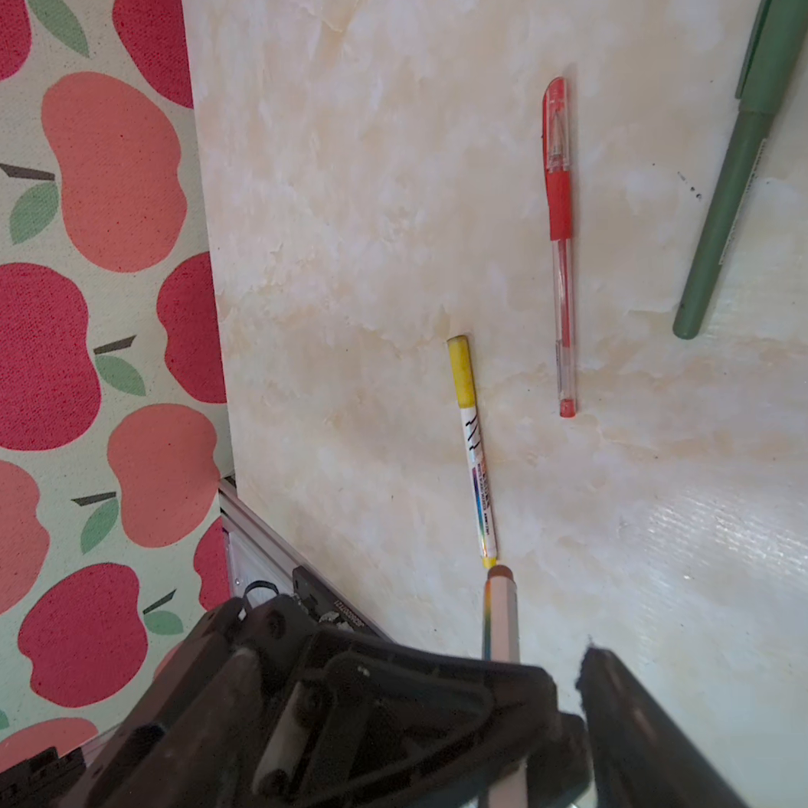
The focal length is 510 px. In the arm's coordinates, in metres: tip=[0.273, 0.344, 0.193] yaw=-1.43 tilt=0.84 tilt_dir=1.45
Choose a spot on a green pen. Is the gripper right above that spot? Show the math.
Green pen: pixel (761, 71)
Going straight down, the gripper lands at: (744, 438)
Offset right in the picture: about -0.011 m, after correcting for the viewing angle (in raw pixels, the point is right of the landing spot)
Offset up in the picture: about 0.127 m
Picture right, in the arm's axes = (cos(yaw), sin(yaw)) = (cos(-1.43), sin(-1.43)) = (0.140, -0.990)
Picture up, in the arm's axes = (-sin(yaw), cos(yaw)) = (0.990, 0.140)
Move = offset right * picture right + offset up * picture up = -0.011 * (0.140, -0.990) + 0.127 * (0.990, 0.140) = (0.124, 0.029) m
New position = tip + move = (0.273, 0.344) + (0.124, 0.029) = (0.397, 0.373) m
Length of the move = sqrt(0.124^2 + 0.029^2) = 0.127 m
Lined up (within 0.02 m)? 0.127 >= 0.02, so no
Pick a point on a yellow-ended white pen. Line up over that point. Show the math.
Yellow-ended white pen: pixel (455, 342)
Going straight down, the gripper lands at: (744, 438)
Offset right in the picture: about -0.156 m
Offset up in the picture: about 0.017 m
Picture right, in the arm's axes = (cos(yaw), sin(yaw)) = (cos(-1.43), sin(-1.43)) = (0.140, -0.990)
Picture up, in the arm's axes = (-sin(yaw), cos(yaw)) = (0.990, 0.140)
Move = offset right * picture right + offset up * picture up = -0.156 * (0.140, -0.990) + 0.017 * (0.990, 0.140) = (-0.005, 0.157) m
New position = tip + move = (0.273, 0.344) + (-0.005, 0.157) = (0.268, 0.501) m
Length of the move = sqrt((-0.005)^2 + 0.157^2) = 0.157 m
Lined up to begin with (within 0.02 m)? 0.157 >= 0.02, so no
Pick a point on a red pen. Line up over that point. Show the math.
Red pen: pixel (557, 122)
Going straight down, the gripper lands at: (744, 438)
Offset right in the picture: about -0.095 m
Offset up in the picture: about 0.123 m
Picture right, in the arm's axes = (cos(yaw), sin(yaw)) = (cos(-1.43), sin(-1.43)) = (0.140, -0.990)
Picture up, in the arm's axes = (-sin(yaw), cos(yaw)) = (0.990, 0.140)
Move = offset right * picture right + offset up * picture up = -0.095 * (0.140, -0.990) + 0.123 * (0.990, 0.140) = (0.108, 0.111) m
New position = tip + move = (0.273, 0.344) + (0.108, 0.111) = (0.381, 0.455) m
Length of the move = sqrt(0.108^2 + 0.111^2) = 0.155 m
Lined up to begin with (within 0.02 m)? 0.155 >= 0.02, so no
